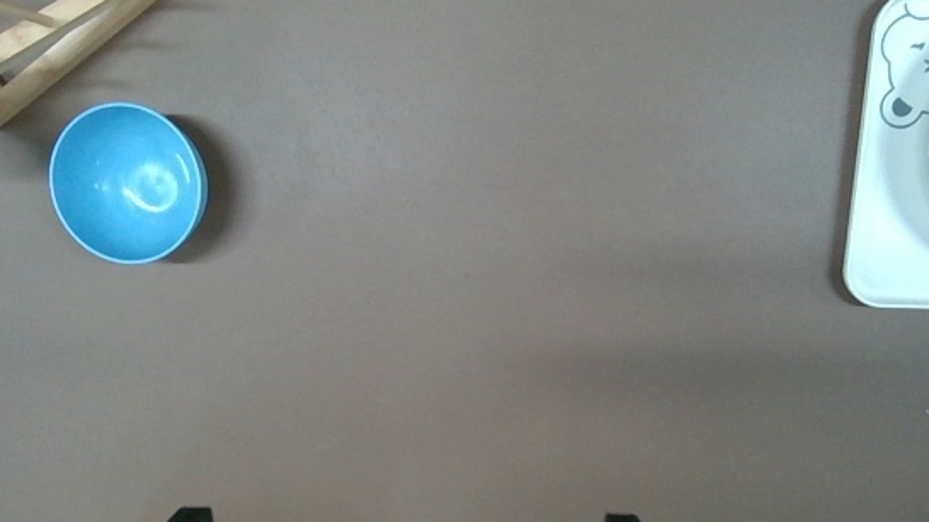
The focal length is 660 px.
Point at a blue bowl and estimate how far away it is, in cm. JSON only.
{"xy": [126, 170], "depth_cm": 58.2}
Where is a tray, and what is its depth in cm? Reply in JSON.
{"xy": [909, 257], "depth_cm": 57.3}
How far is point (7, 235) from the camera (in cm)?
61.4
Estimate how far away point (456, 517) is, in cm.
63.3
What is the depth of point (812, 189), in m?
0.570
